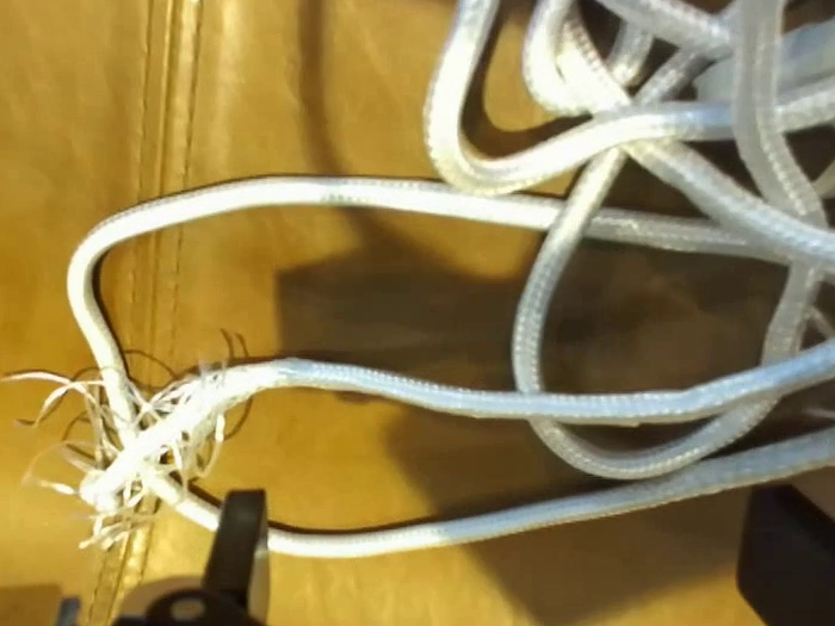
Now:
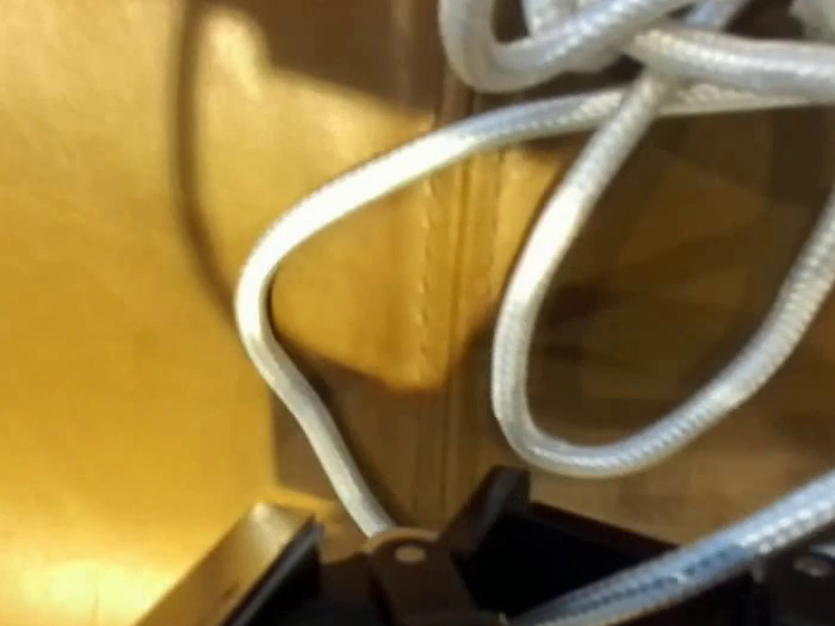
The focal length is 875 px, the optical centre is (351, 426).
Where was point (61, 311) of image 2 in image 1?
out of view
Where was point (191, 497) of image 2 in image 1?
out of view
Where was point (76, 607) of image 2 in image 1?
out of view
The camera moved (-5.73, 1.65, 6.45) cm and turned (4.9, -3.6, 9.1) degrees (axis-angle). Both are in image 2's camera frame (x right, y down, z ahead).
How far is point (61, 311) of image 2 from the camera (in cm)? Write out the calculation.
Same point in image 1: out of view, so can't triangulate
Estimated depth ≈ 17.8 cm
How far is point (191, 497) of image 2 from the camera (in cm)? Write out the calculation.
Same point in image 1: out of view, so can't triangulate
Estimated depth ≈ 19.1 cm
